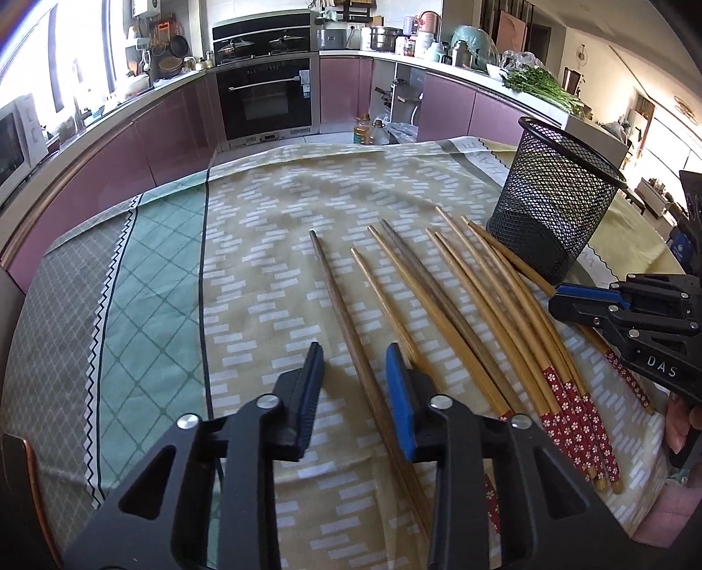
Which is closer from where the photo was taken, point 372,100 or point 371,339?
point 371,339

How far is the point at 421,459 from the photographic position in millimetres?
65

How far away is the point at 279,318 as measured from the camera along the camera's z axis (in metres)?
0.142

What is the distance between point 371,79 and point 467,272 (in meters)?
2.149

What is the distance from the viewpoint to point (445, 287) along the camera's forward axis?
0.160 metres

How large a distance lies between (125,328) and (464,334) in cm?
21.0

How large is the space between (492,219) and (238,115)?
2.332m

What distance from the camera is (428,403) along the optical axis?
0.254 feet

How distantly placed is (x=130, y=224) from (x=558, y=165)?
0.349 meters

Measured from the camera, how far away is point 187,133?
1.183 metres

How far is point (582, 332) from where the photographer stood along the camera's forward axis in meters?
0.137

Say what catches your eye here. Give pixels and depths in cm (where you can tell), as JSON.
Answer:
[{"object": "green checked cloth", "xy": [149, 272], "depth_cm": 15.7}, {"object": "mesh cup", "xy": [553, 219]}]

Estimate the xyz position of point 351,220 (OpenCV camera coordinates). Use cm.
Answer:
(-0.2, -4.6, 19.6)

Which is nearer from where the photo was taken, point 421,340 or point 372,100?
point 421,340

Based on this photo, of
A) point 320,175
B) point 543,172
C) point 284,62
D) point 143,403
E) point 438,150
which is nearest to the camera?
point 143,403

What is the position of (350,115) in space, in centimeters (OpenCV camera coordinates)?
(-3.0, -149.8, 207.6)

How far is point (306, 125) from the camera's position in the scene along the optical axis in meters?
2.043

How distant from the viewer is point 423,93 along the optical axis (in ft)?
3.651
